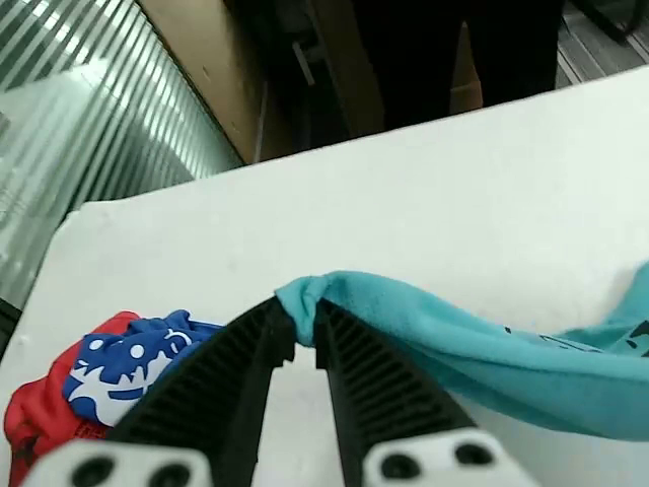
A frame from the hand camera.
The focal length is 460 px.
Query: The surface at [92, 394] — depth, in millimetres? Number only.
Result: 382
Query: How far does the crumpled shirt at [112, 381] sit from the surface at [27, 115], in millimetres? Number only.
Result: 692
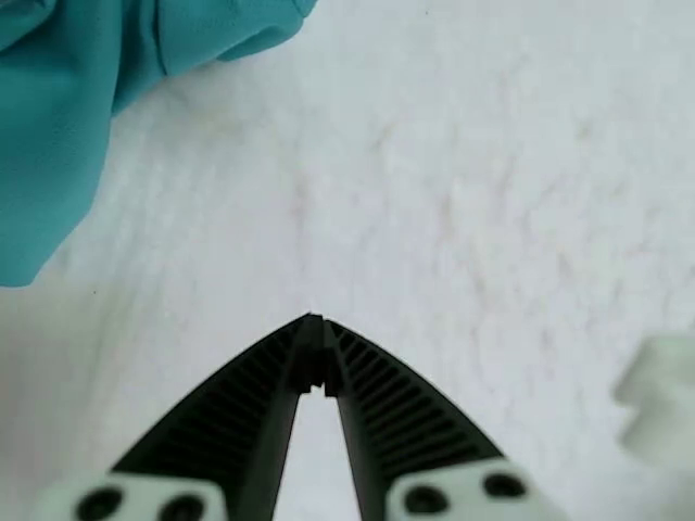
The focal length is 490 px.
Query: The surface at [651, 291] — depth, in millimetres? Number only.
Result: 205
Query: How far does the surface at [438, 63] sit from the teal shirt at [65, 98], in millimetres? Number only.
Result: 121
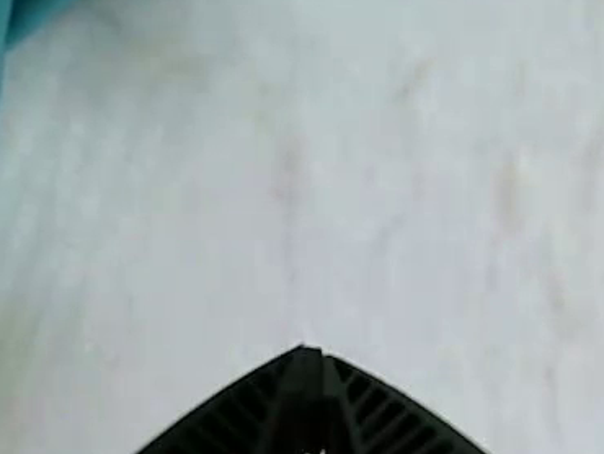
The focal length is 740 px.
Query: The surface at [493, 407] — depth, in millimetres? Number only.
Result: 202
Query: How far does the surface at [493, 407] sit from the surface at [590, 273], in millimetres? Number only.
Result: 46
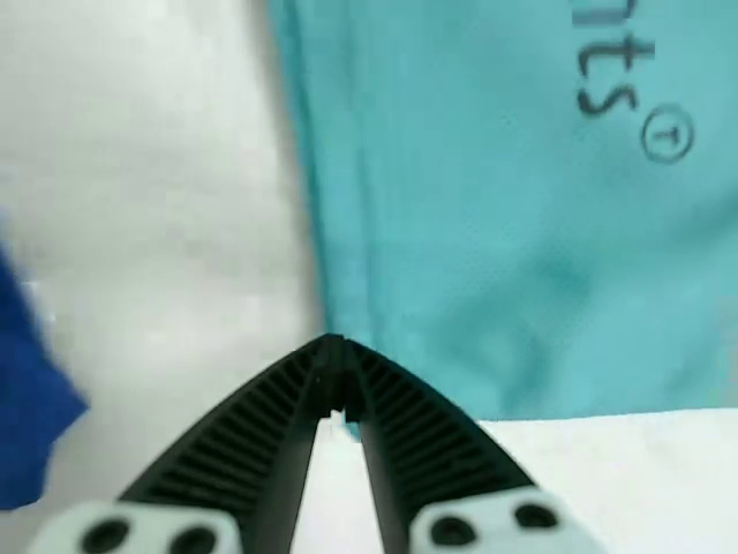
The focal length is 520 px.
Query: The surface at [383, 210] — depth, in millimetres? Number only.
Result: 130
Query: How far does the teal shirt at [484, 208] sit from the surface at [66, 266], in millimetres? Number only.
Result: 112
